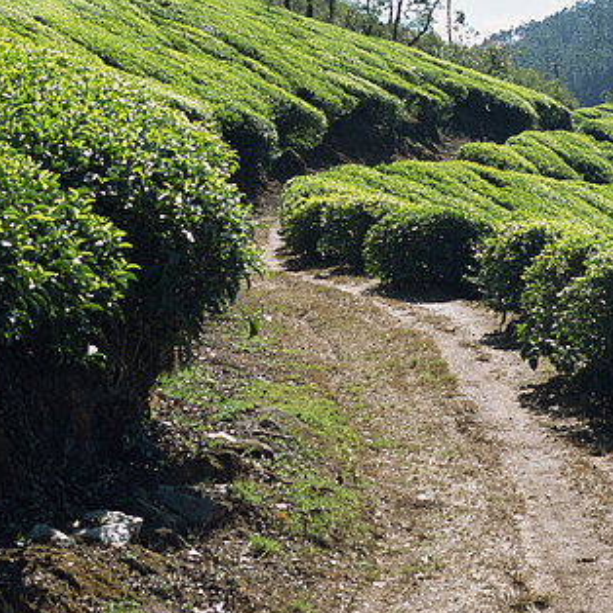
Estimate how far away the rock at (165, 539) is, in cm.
516.8
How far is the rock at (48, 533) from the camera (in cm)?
466.8
